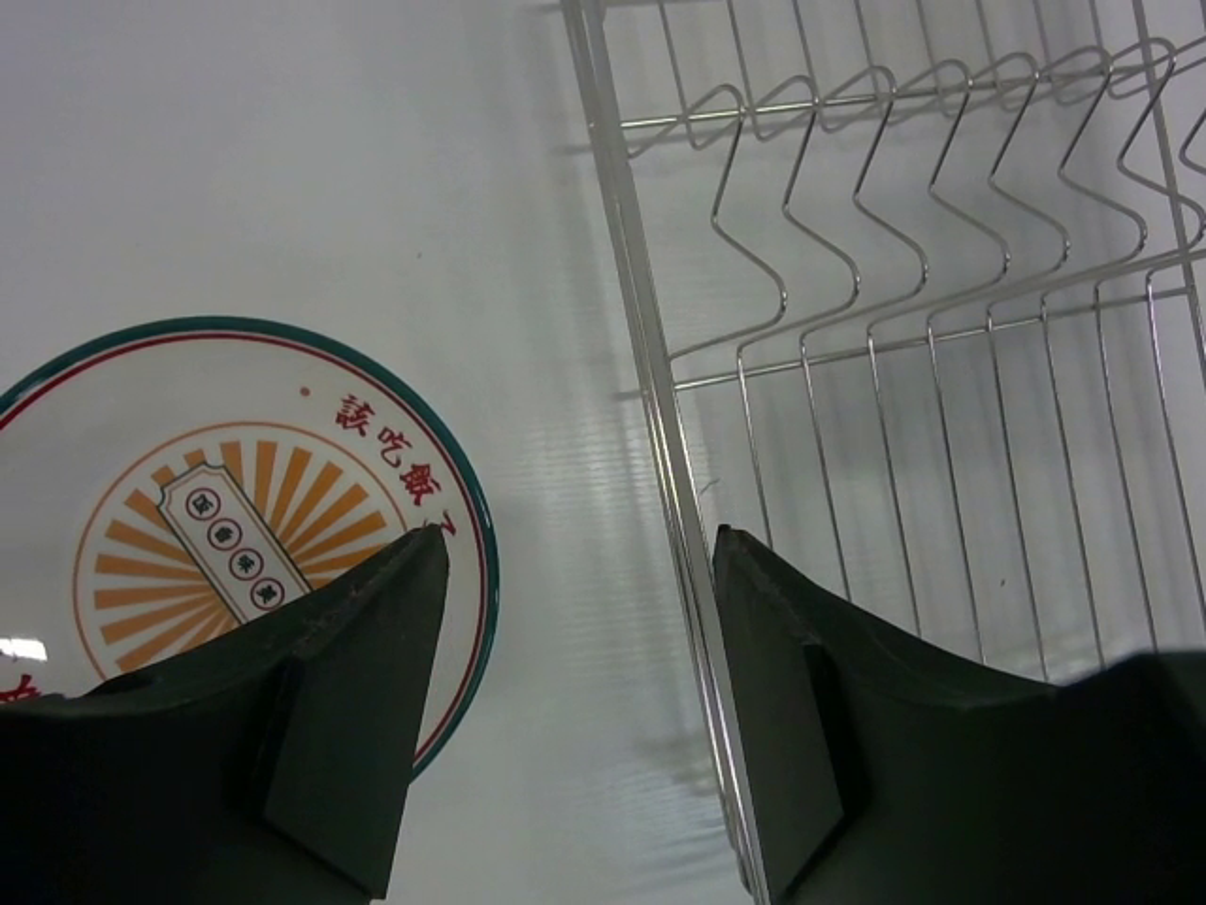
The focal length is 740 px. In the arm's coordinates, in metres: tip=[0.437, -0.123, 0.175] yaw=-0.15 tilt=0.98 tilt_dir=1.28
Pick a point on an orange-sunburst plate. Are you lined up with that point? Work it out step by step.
Orange-sunburst plate: at (208, 510)
Where the gripper would land, going straight down: (514, 533)
Error right in the image ≈ -0.117 m
Error up in the image ≈ 0.010 m
Image right, in the arm's axes = (cos(yaw), sin(yaw)) = (cos(-0.15), sin(-0.15)) = (0.989, -0.149)
Image up, in the arm's axes = (-sin(yaw), cos(yaw)) = (0.149, 0.989)
Move = error right × image right + error up × image up = -0.117 × (0.989, -0.149) + 0.010 × (0.149, 0.989) = (-0.114, 0.027) m
New position = tip + move = (0.437, -0.123) + (-0.114, 0.027) = (0.323, -0.096) m
Distance to move = √((-0.114)² + 0.027²) = 0.117 m
Lined up (within 0.02 m)? 0.117 ≥ 0.02, so no
